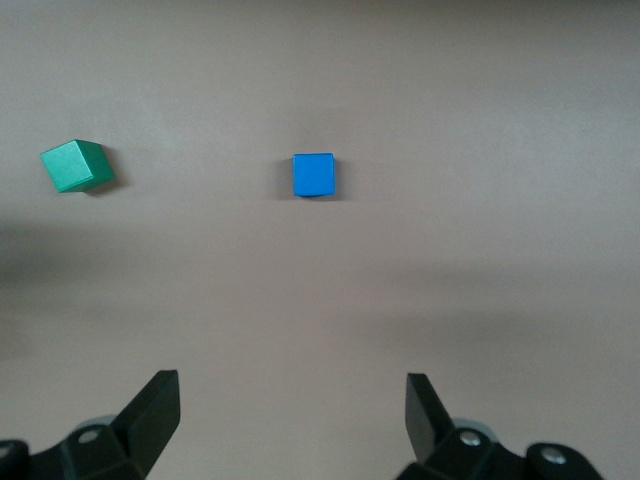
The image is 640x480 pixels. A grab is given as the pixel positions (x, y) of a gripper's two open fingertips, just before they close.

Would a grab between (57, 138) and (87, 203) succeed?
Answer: Yes

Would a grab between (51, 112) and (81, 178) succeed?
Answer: No

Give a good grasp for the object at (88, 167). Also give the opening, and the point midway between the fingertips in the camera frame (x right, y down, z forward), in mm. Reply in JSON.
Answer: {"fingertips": [[65, 134], [107, 195]], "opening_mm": 89, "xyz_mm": [-297, -96, 484]}

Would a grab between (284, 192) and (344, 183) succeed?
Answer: Yes

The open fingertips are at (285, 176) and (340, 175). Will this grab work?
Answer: Yes

